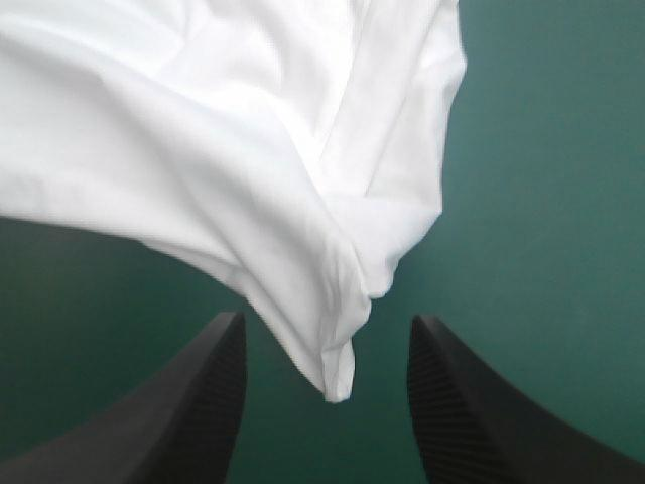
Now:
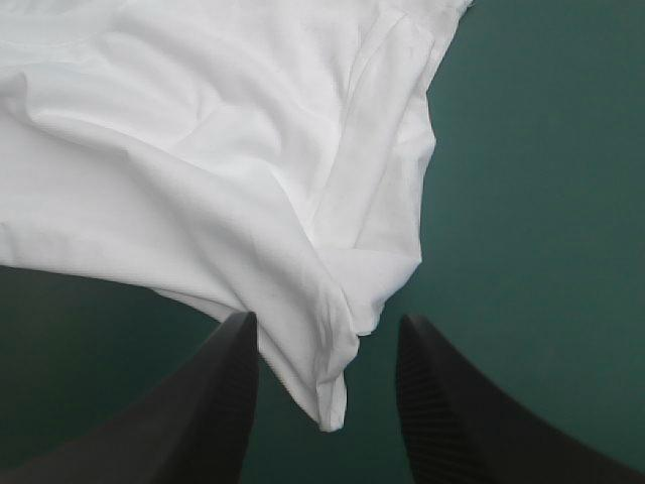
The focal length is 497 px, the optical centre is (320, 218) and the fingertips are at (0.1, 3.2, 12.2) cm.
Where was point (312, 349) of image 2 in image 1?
[317, 311]
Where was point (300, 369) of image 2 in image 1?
[304, 333]
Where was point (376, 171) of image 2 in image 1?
[394, 103]
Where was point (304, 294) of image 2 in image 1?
[309, 250]
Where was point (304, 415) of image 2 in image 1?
[308, 383]
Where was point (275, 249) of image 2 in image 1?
[275, 196]
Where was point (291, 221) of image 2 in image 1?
[294, 163]
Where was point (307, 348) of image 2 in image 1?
[312, 310]
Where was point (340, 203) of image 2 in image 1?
[350, 142]
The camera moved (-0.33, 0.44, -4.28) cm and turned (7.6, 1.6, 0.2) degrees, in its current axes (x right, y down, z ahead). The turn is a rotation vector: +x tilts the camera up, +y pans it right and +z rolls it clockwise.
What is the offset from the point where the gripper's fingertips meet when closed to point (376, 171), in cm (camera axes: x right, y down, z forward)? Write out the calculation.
Match in image 1: (394, 103)
Lens distortion: small
Corrected for the turn = (394, 103) rotated by (-7.6, -1.6, -0.2) degrees = (378, 171)
Parallax in x = 378 - 376 = 2 px, too small to triangulate
Depth ≈ 31.1 cm
Right of the camera = (x - centre x) * depth / focal length = (376 - 320) * 31.1 / 497 = 3.5 cm
Down from the camera = (y - centre y) * depth / focal length = (171 - 218) * 31.1 / 497 = -2.9 cm
From the fingertips = (right, down, depth) - fingertips = (3.5, -2.9, 31.1) - (0.1, 3.2, 12.2) = (3.4, -6.1, 18.9) cm
Between the fingers? no
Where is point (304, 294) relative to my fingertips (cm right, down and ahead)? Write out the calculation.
Match in image 1: (309, 250)
Lens distortion: small
Corrected for the turn = (309, 250) rotated by (-7.6, -1.6, -0.2) degrees = (295, 317)
Parallax in y = 317 - 294 = 23 px
Pixels from centre = 317 - 218 = 99 px
Depth = (focal length * move down - pixels from centre * move ahead) / parallax = (497 * 0.44 - 99 * (-4.28)) / 23 = (218.68 - (-423.72)) / 23 = 642.4 / 23 = 27.9 cm
Right of the camera = (x - centre x) * depth / focal length = (304 - 320) * 27.9 / 497 = -0.9 cm
Down from the camera = (y - centre y) * depth / focal length = (294 - 218) * 27.9 / 497 = 4.3 cm
From the fingertips = (right, down, depth) - fingertips = (-0.9, 4.3, 27.9) - (0.1, 3.2, 12.2) = (-1.0, 1.1, 15.7) cm
Between the fingers? no
